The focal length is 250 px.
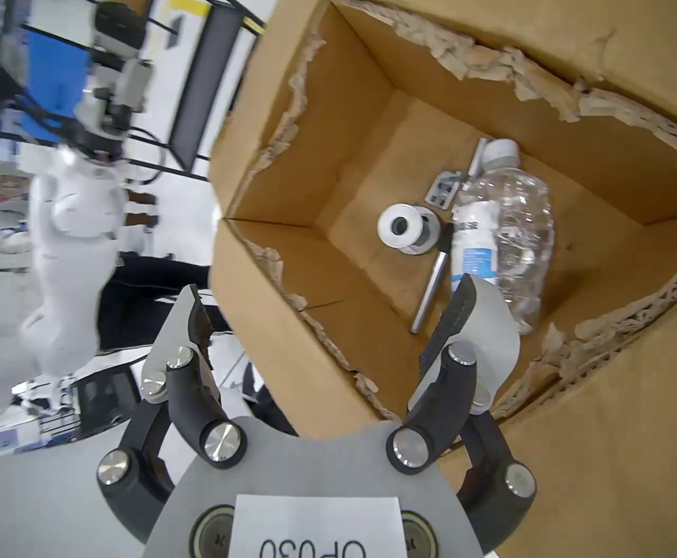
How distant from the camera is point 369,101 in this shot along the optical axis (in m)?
0.311

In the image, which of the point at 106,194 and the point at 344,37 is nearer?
the point at 344,37

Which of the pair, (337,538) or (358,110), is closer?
(337,538)

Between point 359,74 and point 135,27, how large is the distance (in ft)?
0.837

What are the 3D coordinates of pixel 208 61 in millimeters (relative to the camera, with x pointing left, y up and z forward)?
(508, 938, 1075)

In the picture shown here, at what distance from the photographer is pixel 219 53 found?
1.029m

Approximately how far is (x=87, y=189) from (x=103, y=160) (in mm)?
46

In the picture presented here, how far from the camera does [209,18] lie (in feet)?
3.555

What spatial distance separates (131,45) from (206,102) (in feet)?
3.300

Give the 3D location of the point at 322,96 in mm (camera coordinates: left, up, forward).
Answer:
(1, 189, 266)

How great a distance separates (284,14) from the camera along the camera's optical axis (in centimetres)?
22.3

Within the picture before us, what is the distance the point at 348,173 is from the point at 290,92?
0.154 meters

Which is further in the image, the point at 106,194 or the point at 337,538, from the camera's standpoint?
the point at 106,194

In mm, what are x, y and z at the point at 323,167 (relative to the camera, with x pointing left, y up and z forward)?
(2, 144, 344)

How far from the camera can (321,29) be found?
21.6 cm

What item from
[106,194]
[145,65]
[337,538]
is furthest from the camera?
[106,194]

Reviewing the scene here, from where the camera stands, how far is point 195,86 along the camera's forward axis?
3.746 feet

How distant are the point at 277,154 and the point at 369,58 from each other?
0.483 ft

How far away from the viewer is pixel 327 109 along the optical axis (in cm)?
28.2

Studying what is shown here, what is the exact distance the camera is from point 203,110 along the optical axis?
1100 millimetres

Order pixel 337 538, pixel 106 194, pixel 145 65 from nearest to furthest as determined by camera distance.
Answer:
1. pixel 337 538
2. pixel 145 65
3. pixel 106 194

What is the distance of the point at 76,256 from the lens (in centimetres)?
37.2

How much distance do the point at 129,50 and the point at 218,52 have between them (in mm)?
1062
